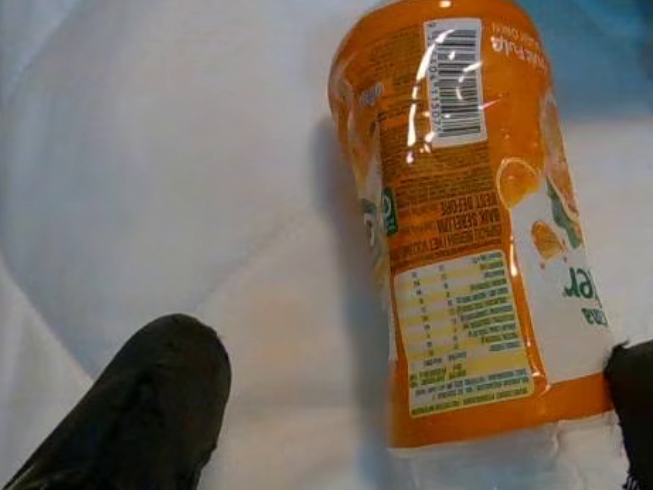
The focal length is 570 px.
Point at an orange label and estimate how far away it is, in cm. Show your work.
Position in the image: (439, 88)
Opposite edges: (370, 229), (573, 193)
Size in pixels = √((573 − 370)² + (229 − 193)²) = 206 px
Physical size ≈ 4.5 cm
Depth = focal length × physical size / size in pixels = 570 × 4.5 / 206 = 12.5 cm
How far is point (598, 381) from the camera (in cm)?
10.7
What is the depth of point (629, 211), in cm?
18.7
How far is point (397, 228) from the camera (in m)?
0.120
